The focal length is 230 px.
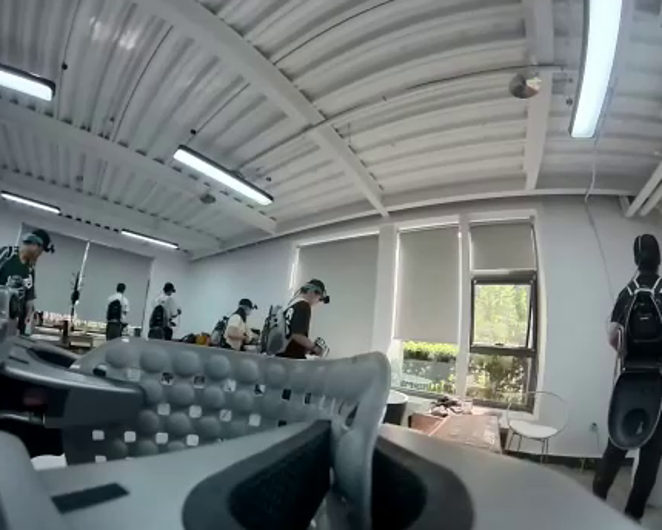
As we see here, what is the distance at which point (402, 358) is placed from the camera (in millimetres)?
2590

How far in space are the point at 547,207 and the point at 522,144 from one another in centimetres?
78.8

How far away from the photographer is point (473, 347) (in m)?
2.218

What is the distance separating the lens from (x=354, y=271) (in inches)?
124.50

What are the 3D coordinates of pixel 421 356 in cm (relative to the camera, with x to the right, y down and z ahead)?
(106.5, 105.5, 247.9)

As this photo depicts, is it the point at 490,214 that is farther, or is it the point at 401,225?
the point at 401,225

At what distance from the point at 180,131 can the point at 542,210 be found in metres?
3.777

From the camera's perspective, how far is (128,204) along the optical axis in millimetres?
3303

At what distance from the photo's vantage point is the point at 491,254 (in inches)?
90.37

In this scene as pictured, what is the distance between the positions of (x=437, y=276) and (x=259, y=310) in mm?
2928

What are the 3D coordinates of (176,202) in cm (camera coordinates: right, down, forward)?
(-246.4, -106.7, 338.9)

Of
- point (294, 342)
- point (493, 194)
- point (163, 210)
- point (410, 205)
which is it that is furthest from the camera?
point (163, 210)

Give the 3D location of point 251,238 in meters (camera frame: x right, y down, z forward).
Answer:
(-1.465, -0.521, 4.255)

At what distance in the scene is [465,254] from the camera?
7.819ft

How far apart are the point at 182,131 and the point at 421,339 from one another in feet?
11.037

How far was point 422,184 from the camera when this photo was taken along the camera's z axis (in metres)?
2.554

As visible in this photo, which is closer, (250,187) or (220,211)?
(250,187)

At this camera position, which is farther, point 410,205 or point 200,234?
point 200,234

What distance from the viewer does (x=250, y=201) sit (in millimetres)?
3301

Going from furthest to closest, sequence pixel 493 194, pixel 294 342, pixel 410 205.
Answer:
pixel 410 205 > pixel 493 194 > pixel 294 342

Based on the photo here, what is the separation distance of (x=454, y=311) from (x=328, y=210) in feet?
6.988

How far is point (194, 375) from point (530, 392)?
9.563 feet

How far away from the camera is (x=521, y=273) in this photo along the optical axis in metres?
2.098
